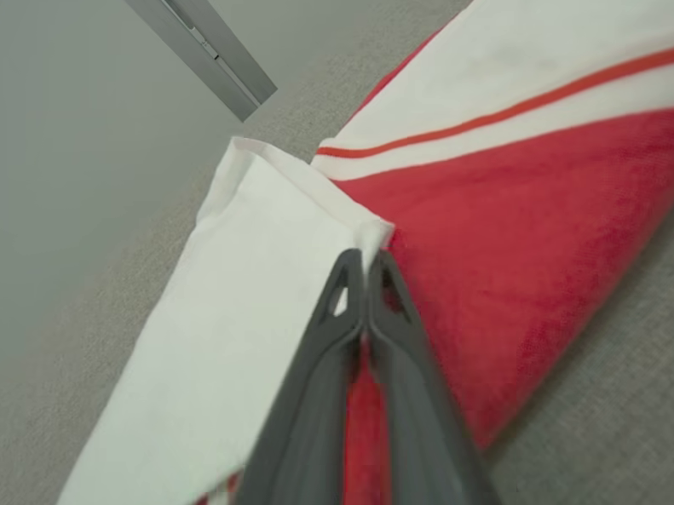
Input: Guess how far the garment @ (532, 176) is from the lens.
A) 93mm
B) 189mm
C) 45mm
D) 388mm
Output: A) 93mm
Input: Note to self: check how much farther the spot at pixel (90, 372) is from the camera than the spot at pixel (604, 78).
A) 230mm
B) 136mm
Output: B) 136mm
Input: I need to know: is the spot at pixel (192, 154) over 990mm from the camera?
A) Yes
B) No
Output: B) No
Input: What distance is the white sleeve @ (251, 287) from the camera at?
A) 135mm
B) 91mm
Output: A) 135mm
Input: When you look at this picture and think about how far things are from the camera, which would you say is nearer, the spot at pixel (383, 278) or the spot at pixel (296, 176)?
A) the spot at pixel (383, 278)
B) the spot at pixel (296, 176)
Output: A) the spot at pixel (383, 278)
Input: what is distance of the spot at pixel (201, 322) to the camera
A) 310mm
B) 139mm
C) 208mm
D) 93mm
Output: B) 139mm
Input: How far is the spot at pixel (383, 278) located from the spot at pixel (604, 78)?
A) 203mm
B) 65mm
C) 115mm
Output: B) 65mm
